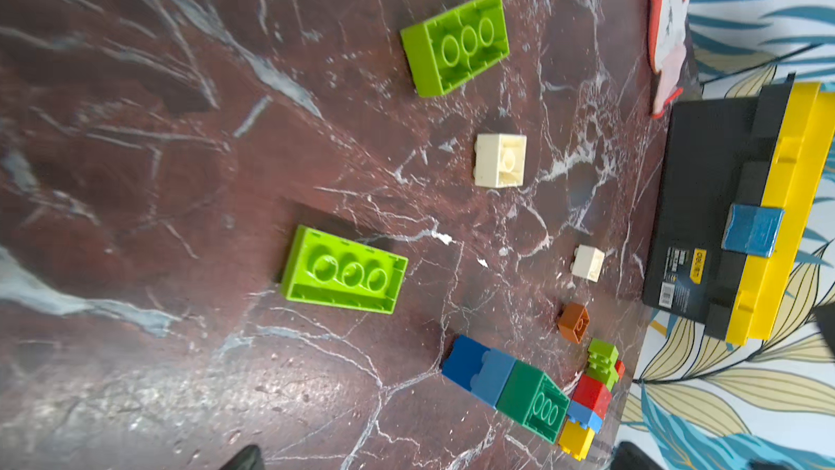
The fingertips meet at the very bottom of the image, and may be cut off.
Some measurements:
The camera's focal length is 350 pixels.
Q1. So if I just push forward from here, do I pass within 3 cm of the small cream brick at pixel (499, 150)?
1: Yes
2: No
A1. 2

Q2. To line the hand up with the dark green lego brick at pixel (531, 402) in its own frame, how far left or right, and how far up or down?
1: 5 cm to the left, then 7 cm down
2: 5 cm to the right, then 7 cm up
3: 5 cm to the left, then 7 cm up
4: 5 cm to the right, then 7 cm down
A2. 4

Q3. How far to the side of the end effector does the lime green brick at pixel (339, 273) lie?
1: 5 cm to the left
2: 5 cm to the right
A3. 1

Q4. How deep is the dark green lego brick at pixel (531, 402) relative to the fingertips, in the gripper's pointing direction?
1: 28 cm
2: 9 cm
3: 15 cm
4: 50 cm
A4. 2

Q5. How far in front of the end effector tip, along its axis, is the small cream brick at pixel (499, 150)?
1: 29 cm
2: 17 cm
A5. 2

